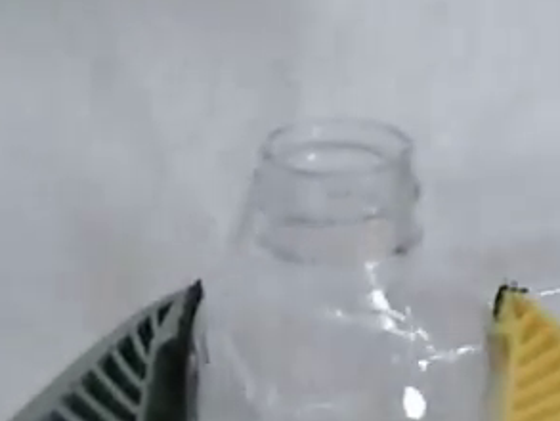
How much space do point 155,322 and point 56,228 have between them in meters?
0.073

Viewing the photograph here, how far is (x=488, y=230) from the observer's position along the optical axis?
18.5 centimetres

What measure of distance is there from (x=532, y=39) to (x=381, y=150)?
1.53 inches

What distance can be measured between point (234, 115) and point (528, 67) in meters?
0.062

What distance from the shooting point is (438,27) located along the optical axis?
6.97 inches

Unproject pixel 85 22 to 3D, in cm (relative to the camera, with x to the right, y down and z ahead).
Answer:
(-4.0, -3.9, 17.7)

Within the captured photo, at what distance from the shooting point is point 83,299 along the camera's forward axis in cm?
18.8

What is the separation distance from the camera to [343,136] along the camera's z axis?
0.591 ft

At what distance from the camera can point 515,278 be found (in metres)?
0.187

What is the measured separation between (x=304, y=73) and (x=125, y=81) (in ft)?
0.122

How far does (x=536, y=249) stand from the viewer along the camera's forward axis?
186mm

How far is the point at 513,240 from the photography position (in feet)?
0.609

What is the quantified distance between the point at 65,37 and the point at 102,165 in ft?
0.090

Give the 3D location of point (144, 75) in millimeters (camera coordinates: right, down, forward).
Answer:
(-28, -28, 179)

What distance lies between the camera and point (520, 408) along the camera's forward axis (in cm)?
10.6

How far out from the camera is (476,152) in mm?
182

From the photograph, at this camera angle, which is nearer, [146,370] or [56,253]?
[146,370]

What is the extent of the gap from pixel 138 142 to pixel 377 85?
0.052m

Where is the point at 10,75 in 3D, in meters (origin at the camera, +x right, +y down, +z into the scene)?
(-0.056, -0.028, 0.179)
